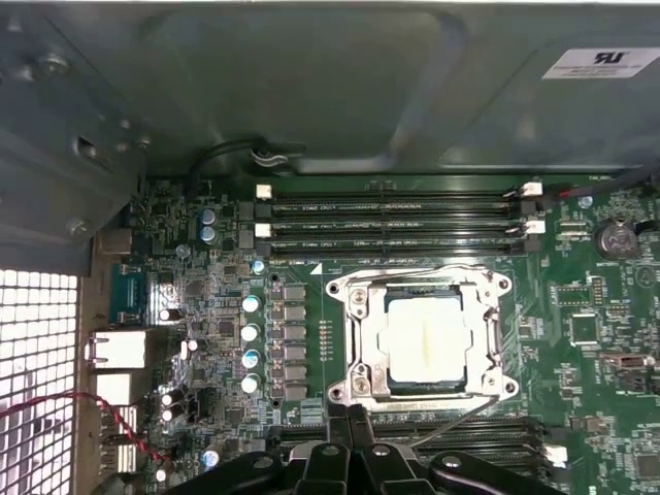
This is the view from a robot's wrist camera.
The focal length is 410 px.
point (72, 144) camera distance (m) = 0.133
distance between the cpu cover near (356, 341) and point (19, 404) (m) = 0.144
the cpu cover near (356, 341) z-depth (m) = 0.216
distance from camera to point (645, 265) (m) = 0.231
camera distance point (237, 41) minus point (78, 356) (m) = -0.064
